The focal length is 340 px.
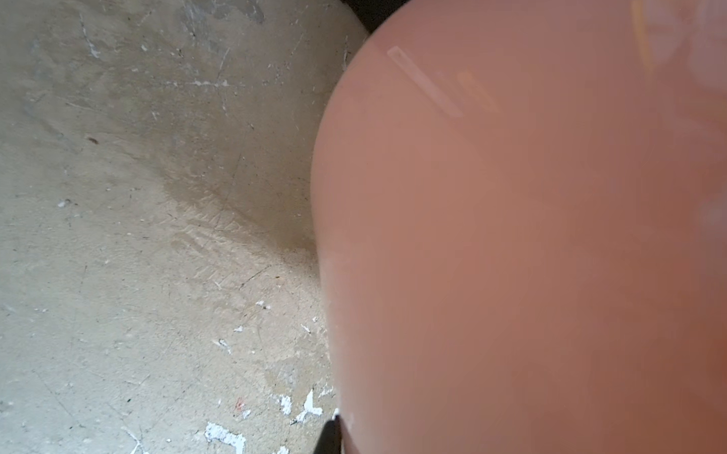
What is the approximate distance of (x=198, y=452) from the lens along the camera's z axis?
20.2 centimetres

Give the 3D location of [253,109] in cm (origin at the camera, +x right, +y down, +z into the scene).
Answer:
(-7.2, -7.1, 22.8)

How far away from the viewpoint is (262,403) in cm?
22.8

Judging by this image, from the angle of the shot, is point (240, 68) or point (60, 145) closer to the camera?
point (60, 145)

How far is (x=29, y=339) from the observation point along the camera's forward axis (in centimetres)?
15.7

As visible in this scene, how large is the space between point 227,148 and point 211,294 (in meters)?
0.087

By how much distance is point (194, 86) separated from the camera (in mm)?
206

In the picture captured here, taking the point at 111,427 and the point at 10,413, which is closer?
the point at 10,413

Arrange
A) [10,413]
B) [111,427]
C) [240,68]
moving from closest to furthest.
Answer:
[10,413] → [111,427] → [240,68]

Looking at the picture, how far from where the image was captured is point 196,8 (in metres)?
0.207

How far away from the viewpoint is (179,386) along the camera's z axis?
0.643 feet

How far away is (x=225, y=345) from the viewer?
21.3cm

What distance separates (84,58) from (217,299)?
0.444ft

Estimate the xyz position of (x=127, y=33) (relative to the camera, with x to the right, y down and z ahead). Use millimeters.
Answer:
(-125, -95, 185)

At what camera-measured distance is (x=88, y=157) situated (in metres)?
0.173

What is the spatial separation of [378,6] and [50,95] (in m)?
0.207

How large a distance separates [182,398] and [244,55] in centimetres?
20.3

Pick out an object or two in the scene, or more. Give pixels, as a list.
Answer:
- outer wall [564, 265]
